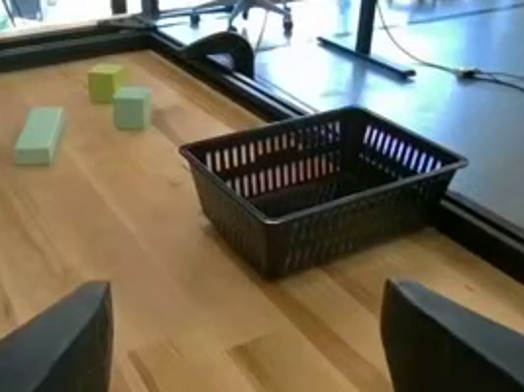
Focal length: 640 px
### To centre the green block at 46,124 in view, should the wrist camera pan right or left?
Left

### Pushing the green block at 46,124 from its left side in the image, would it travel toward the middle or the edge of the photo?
The middle

